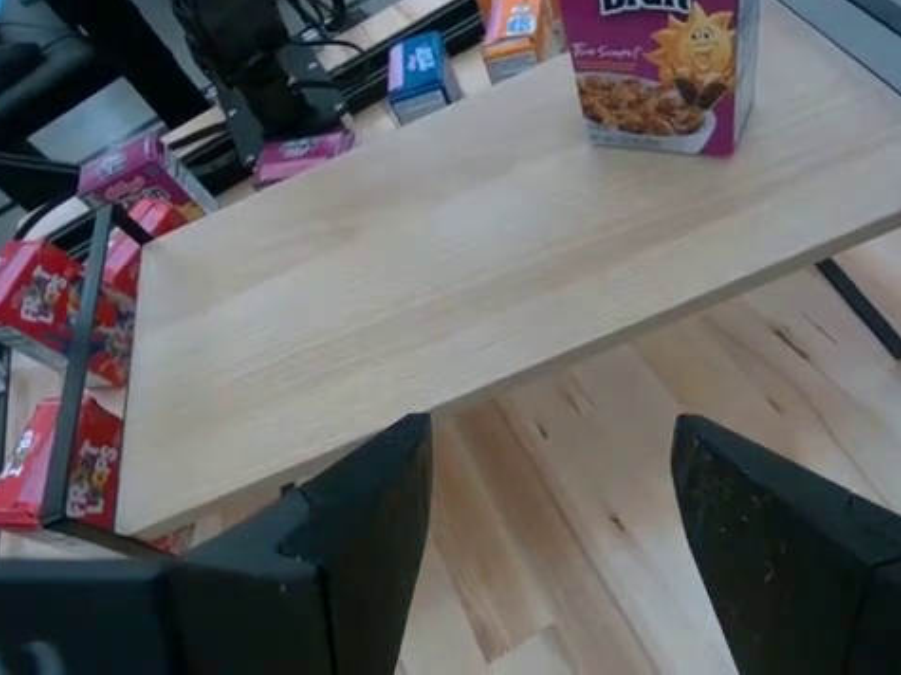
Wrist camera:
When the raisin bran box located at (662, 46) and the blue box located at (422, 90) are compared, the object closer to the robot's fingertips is the raisin bran box.
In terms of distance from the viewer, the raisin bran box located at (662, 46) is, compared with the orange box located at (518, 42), closer.
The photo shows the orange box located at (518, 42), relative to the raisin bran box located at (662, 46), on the left.
